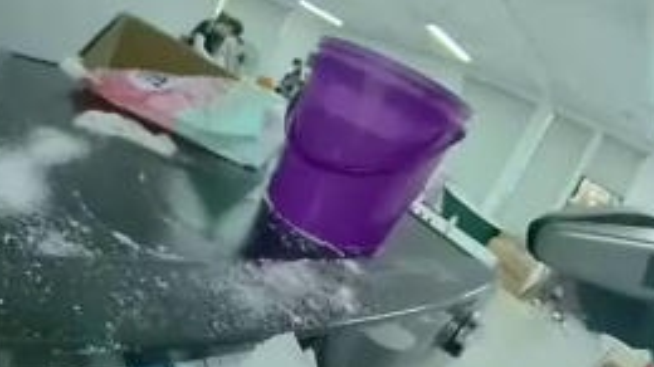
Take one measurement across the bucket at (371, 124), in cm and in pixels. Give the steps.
Real span ~ 13.1 cm
Edge pixels: (290, 118), (423, 184)
Span in the image = sqrt((423 - 290)**2 + (184 - 118)**2) = 148 px
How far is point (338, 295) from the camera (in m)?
0.26
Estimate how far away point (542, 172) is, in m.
5.04
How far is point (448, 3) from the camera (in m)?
3.98
